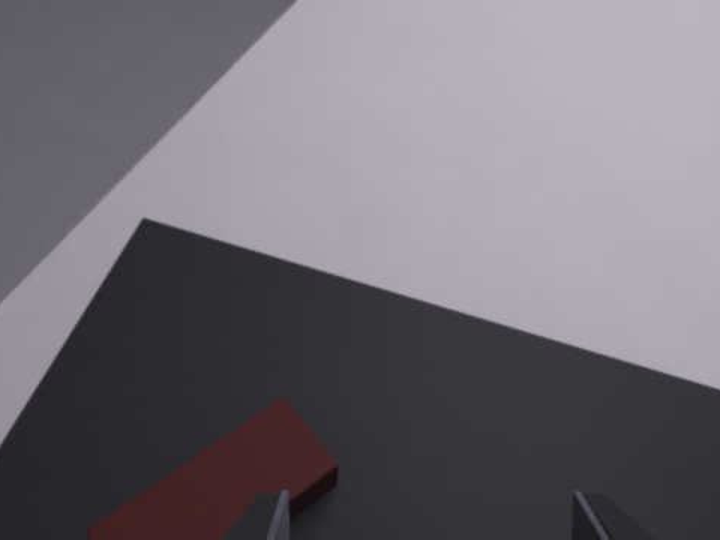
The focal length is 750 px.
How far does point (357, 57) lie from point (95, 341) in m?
0.28

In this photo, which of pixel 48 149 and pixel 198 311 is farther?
pixel 48 149

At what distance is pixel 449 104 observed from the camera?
20.83 inches

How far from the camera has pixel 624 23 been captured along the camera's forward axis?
0.59 m

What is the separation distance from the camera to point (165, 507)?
0.33 m

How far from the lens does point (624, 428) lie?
0.40 metres

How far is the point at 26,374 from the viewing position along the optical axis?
40.2cm

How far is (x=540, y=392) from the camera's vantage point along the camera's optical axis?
1.329ft

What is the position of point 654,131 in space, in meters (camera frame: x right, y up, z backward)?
(0.209, 0.098, -0.523)

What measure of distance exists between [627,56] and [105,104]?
1509 mm

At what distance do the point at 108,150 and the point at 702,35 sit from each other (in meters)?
1.43

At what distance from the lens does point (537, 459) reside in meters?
0.38

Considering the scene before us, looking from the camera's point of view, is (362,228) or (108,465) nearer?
(108,465)

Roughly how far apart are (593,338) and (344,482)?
0.548ft

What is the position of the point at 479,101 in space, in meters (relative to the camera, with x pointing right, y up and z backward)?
(0.085, 0.121, -0.532)

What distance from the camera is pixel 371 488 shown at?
0.37 meters

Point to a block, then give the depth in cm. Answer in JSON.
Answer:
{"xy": [228, 482], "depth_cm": 34.1}
